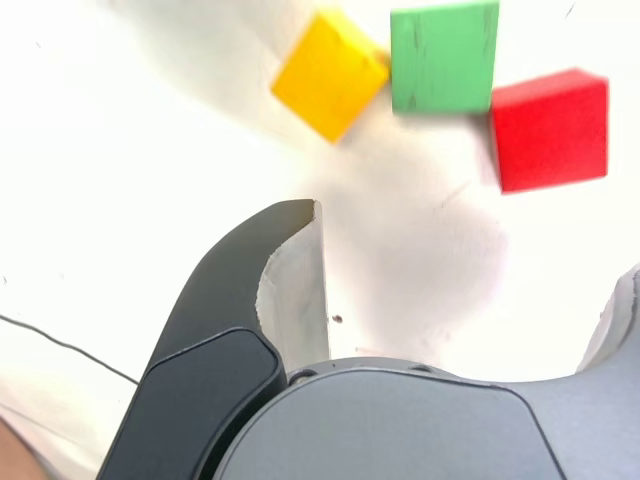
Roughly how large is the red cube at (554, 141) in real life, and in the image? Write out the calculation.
Real size ≈ 4.9 cm
Opposite edges: (544, 76), (562, 184)
Size in pixels = √((562 - 544)² + (184 - 76)²) = 109 px
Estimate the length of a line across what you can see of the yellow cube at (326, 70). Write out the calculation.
Real size ≈ 4.0 cm
Opposite edges: (295, 45), (368, 104)
Size in pixels = √((368 - 295)² + (104 - 45)²) = 94 px
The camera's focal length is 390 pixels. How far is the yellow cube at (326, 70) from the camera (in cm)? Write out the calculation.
Depth = focal length × real size / size in pixels = 390 × 4.0 / 94 = 16.6 cm
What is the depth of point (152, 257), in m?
0.309
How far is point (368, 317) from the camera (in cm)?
27.9
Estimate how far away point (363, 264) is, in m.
0.259
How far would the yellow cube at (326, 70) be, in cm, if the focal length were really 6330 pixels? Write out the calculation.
Depth = focal length × real size / size in pixels = 6330 × 4.0 / 94 = 269.4 cm
